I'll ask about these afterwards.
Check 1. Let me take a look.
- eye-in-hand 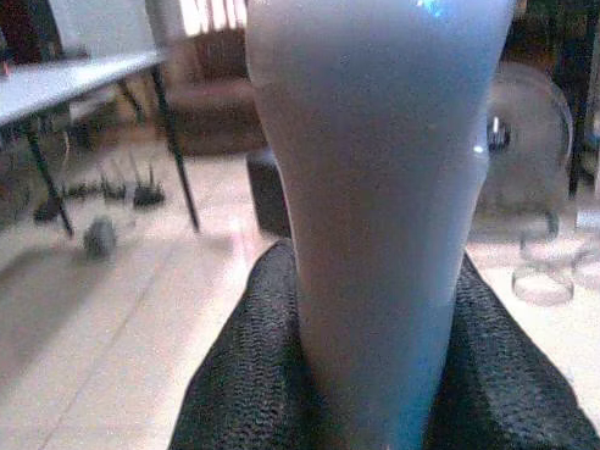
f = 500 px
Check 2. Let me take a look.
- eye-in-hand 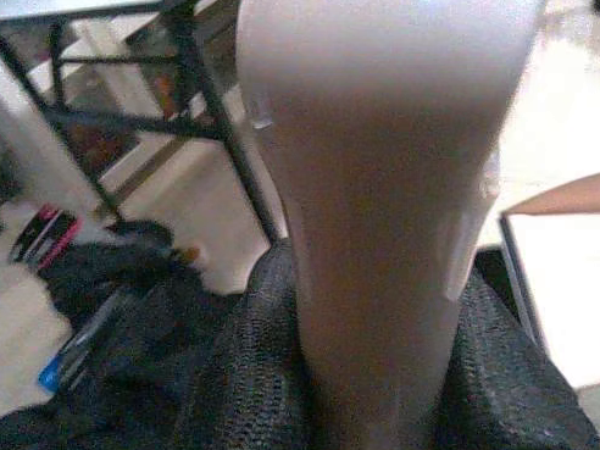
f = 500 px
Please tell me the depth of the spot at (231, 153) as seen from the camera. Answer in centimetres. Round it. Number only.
82
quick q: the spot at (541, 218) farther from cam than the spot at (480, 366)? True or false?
True
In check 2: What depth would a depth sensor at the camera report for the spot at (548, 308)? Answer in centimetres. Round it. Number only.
58
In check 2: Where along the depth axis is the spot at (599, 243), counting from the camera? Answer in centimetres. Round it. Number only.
60
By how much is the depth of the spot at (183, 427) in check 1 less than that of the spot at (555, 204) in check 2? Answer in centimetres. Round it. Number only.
58
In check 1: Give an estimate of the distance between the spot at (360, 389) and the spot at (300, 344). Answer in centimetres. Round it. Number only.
1
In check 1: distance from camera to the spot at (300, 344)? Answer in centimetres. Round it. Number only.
6
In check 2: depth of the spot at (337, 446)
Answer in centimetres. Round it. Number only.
7
